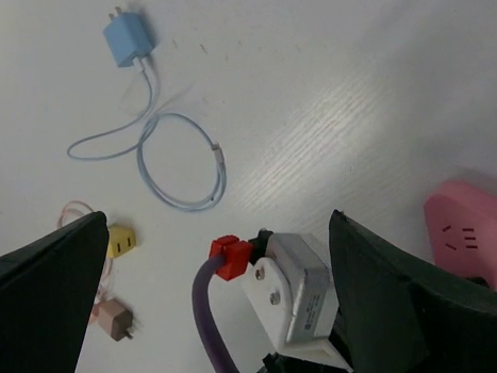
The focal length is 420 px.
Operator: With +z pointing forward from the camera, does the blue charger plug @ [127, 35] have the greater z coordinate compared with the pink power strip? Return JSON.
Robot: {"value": "yes"}
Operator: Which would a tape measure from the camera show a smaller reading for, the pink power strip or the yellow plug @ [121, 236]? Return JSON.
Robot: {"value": "the pink power strip"}
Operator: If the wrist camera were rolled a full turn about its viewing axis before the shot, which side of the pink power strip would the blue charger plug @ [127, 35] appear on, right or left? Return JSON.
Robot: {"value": "left"}
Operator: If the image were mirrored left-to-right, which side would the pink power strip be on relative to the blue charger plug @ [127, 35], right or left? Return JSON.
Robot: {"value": "left"}
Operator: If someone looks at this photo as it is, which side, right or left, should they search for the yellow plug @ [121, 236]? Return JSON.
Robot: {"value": "left"}
